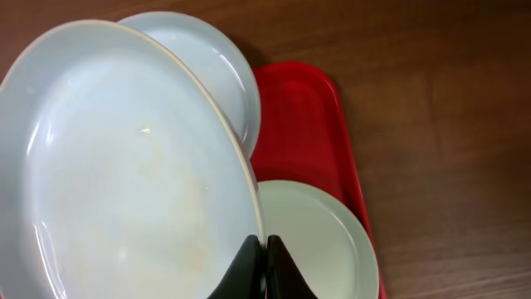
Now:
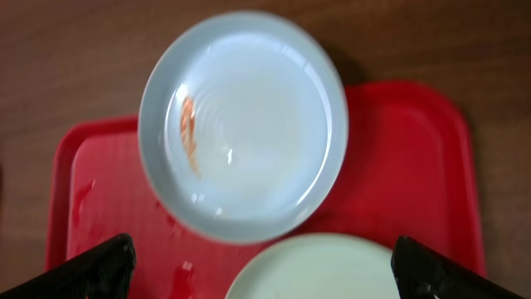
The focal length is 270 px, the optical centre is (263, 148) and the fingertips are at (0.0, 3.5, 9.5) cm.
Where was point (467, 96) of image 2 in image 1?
[334, 70]
